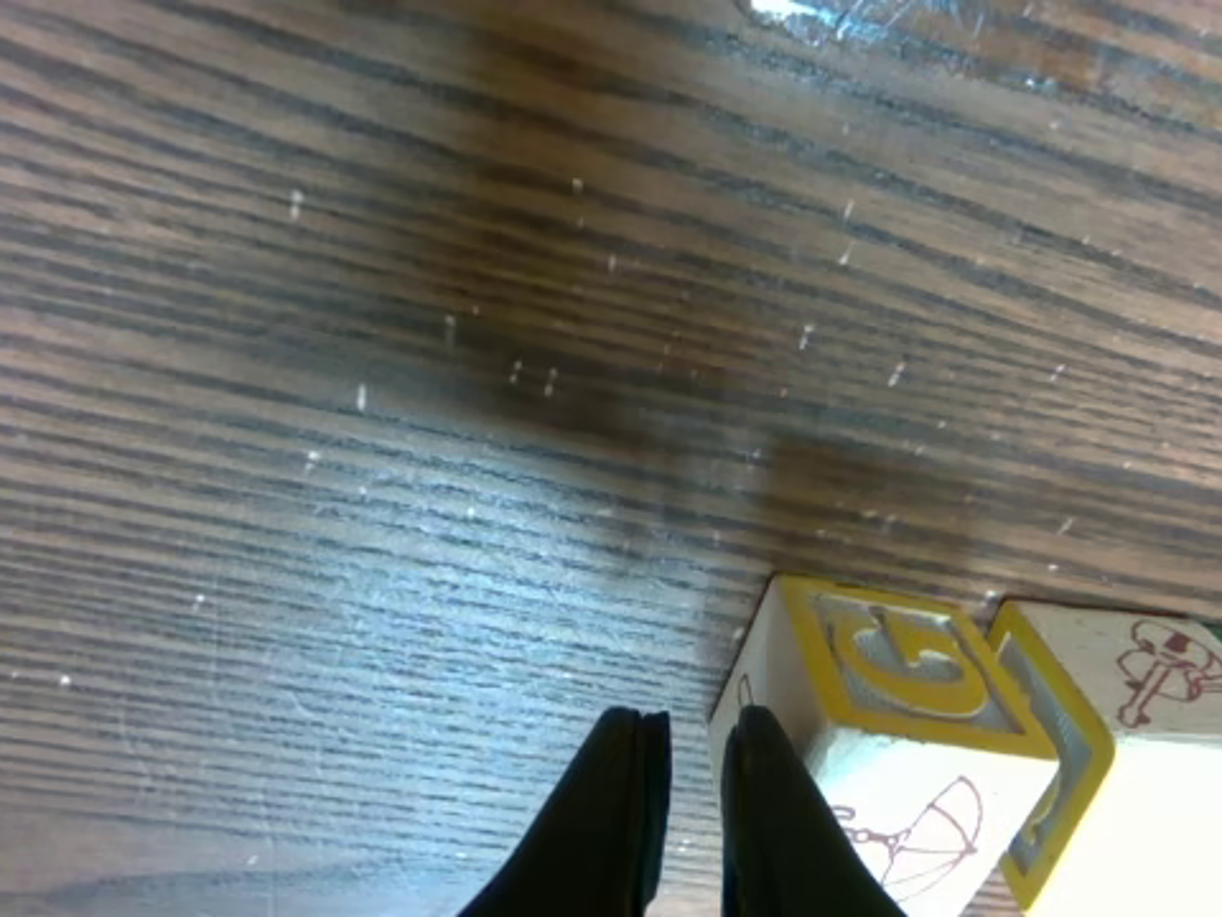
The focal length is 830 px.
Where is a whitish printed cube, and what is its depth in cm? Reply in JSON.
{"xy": [871, 671], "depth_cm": 10.1}
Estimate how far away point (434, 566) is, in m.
0.111
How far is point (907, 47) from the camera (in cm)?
8.7
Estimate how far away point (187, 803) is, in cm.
12.6
